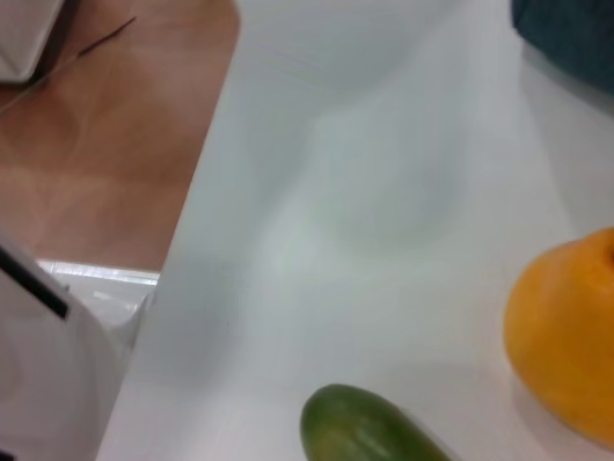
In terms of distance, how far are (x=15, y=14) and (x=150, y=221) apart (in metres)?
0.456

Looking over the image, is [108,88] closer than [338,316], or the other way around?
[338,316]

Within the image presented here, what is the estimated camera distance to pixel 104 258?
4.128 ft

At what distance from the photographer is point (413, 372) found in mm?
290

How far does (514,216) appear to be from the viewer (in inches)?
12.44

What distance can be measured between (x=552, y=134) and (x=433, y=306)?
10.4 centimetres

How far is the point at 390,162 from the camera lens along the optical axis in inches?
13.37

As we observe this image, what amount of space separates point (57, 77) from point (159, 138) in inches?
10.65

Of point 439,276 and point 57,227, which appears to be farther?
point 57,227

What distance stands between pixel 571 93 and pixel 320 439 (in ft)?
0.682

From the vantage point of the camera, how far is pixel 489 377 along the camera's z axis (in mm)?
283

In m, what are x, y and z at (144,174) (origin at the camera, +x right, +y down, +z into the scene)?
(-0.303, -0.104, 1.325)

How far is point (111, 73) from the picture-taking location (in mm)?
1429

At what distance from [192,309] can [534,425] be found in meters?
0.155

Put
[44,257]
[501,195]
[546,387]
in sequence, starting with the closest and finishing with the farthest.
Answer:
1. [546,387]
2. [501,195]
3. [44,257]

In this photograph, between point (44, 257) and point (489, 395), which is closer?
point (489, 395)

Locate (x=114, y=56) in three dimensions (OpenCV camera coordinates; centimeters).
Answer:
(-38.8, -35.2, 144.9)

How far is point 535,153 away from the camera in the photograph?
328mm

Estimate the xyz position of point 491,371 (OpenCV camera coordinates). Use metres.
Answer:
(0.076, 0.058, 0.284)

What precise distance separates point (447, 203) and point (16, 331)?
532mm

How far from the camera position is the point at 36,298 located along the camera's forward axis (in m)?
0.745

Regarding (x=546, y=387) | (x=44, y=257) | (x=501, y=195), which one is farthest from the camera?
(x=44, y=257)

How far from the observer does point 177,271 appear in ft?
1.093
